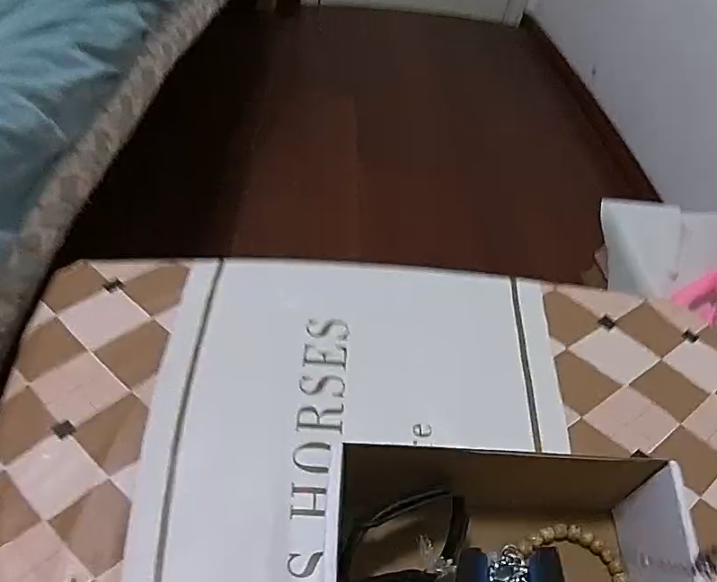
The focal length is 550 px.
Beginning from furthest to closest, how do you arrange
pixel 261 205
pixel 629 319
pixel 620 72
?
pixel 620 72 → pixel 261 205 → pixel 629 319

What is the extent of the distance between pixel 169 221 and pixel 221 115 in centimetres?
45.1

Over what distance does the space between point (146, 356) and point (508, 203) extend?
3.545ft

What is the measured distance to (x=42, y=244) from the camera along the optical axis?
1.563ft

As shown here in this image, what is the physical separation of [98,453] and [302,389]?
139mm

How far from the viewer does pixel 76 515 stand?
0.279m

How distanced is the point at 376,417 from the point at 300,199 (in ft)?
3.085

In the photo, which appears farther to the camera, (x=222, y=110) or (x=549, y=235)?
(x=222, y=110)

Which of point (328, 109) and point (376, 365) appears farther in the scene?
point (328, 109)

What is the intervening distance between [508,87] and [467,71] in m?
0.155

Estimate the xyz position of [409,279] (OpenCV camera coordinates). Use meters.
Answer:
(0.038, -0.008, 0.420)

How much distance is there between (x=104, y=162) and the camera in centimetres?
59.3

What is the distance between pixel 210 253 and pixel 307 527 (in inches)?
34.49

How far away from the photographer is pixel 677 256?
2.876 ft

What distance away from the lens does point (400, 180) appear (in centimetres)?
130.2

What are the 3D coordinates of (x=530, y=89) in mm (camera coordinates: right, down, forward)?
(546, -726, 1777)

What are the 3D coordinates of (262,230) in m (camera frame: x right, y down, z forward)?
(-0.203, -0.131, 1.147)

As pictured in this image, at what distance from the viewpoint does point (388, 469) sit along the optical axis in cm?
25.9

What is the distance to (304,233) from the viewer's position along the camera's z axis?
1147 millimetres

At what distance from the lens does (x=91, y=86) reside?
0.519m

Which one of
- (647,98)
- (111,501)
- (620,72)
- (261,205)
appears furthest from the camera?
(620,72)

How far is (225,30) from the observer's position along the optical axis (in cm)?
191.2

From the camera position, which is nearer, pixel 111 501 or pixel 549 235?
pixel 111 501
